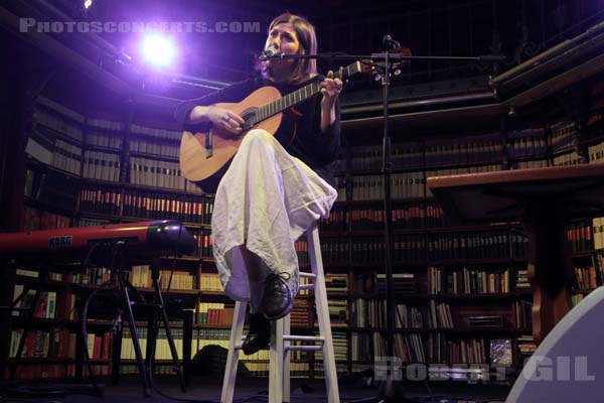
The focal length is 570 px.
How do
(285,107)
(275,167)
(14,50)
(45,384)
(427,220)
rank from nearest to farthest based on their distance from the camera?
(275,167)
(285,107)
(45,384)
(14,50)
(427,220)

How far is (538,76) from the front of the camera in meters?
4.14

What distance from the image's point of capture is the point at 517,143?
4.88 m

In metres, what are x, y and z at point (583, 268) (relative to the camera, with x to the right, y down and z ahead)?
(2.13, 0.51, 4.33)

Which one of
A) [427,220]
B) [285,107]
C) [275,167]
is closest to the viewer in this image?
[275,167]

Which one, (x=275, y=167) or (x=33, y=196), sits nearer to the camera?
(x=275, y=167)

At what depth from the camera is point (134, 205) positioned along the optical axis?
5.06m

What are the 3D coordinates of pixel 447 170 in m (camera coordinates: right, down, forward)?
(1.29, -0.27, 5.08)

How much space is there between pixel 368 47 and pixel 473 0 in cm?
102

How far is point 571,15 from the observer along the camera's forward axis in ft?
15.0

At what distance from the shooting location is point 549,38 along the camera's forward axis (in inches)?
185

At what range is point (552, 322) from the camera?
64.0 inches

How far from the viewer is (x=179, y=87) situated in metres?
5.20

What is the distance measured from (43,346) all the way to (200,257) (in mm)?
1453

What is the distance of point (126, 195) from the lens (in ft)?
16.6

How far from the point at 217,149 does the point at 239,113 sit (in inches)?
6.1

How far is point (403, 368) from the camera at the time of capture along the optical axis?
15.0ft

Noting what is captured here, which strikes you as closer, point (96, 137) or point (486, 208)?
point (486, 208)

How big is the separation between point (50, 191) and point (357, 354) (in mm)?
2849

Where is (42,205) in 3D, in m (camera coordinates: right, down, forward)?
(-2.05, 0.03, 4.53)

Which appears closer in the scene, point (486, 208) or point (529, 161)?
point (486, 208)

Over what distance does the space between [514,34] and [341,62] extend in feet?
5.83

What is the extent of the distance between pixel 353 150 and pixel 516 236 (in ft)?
5.46
